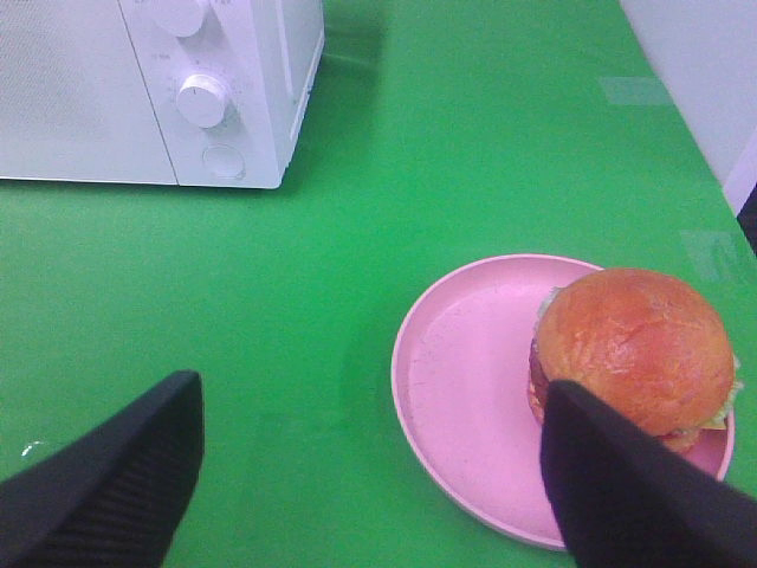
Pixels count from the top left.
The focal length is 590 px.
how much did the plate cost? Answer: i can't tell the plate's price from a photo.
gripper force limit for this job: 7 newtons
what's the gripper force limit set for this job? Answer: the gripper force limit is 7 newtons.
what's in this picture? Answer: a burger sits on a pink plate on a green surface, with a white box-like object with round knobs behind it and dark blurry gripper fingers at the bottom.
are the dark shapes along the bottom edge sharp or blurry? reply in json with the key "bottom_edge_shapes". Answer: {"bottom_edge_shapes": "blurry"}
From the fingertips, how far forward (along the gripper axis) is the burger at (635,346)? Give it in centimetres. Roughly is fine. Answer: 15 cm
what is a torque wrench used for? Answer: tightening bolts to a set torque
